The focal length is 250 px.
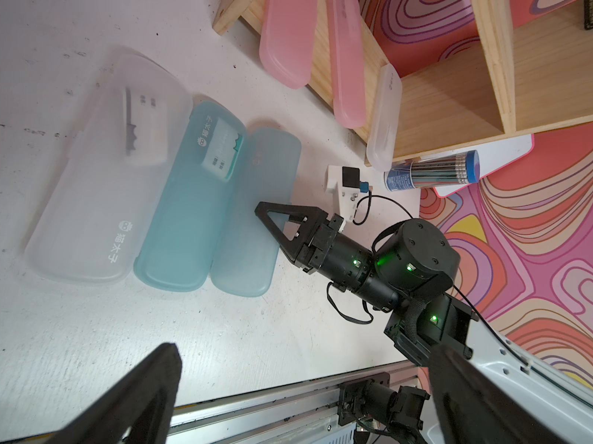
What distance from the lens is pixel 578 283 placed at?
54.9 centimetres

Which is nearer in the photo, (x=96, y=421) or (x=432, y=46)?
(x=96, y=421)

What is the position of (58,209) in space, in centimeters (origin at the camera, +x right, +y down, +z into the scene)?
(-20.4, -1.0, 22.7)

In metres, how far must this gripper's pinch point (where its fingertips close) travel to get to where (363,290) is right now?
0.215

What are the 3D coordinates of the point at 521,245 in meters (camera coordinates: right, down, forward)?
(0.613, 0.060, 0.641)

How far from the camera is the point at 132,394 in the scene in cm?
7.4

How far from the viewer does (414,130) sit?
0.504 m

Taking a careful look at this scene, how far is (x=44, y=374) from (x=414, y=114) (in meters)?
0.641

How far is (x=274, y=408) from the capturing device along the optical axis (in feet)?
1.259

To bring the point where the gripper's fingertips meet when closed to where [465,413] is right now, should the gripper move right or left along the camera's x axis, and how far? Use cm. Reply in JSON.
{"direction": "right", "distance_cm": 4.7}

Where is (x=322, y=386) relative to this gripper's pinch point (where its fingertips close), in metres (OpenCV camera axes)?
(0.045, 0.237, 0.367)

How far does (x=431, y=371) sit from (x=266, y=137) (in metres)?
0.328

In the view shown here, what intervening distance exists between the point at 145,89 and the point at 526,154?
0.930m

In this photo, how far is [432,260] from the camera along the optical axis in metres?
0.243

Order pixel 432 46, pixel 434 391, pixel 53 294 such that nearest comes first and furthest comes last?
pixel 434 391, pixel 53 294, pixel 432 46

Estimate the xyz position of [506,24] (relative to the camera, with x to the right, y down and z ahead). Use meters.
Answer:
(0.294, -0.258, 0.326)

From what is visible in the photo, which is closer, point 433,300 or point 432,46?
point 433,300

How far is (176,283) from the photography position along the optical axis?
283 millimetres

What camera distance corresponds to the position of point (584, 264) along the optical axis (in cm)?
54.8

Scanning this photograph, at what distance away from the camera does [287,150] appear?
36.2cm

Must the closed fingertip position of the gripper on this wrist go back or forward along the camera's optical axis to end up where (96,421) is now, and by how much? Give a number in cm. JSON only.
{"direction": "back", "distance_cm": 2.9}

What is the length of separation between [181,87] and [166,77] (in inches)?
0.63

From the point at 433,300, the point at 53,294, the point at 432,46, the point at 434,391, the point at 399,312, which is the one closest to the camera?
the point at 434,391

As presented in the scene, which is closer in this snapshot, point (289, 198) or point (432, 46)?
point (289, 198)

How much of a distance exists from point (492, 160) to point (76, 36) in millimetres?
885

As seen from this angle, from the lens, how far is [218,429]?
1.067 feet

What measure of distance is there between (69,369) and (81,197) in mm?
145
